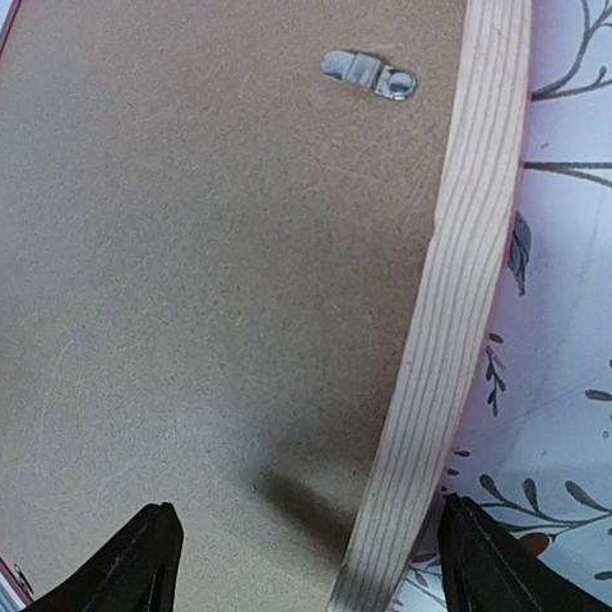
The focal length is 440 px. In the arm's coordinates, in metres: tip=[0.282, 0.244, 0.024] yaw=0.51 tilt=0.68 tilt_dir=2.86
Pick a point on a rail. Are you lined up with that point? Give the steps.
Rail: pixel (466, 255)
Spot straight below the gripper: (332, 505)
Error right in the image ≈ 0.035 m
Error up in the image ≈ 0.062 m
Image right, in the arm's axes = (cos(yaw), sin(yaw)) = (cos(0.51), sin(0.51)) = (0.873, 0.488)
Image up, in the arm's axes = (-sin(yaw), cos(yaw)) = (-0.488, 0.873)
Move = error right × image right + error up × image up = 0.035 × (0.873, 0.488) + 0.062 × (-0.488, 0.873) = (0.000, 0.071) m
Target = tip + move = (0.282, 0.244) + (0.000, 0.071) = (0.282, 0.315) m
Length of the move = √(0.000² + 0.071²) = 0.071 m
Lined up (within 0.02 m)? 0.071 ≥ 0.02, so no
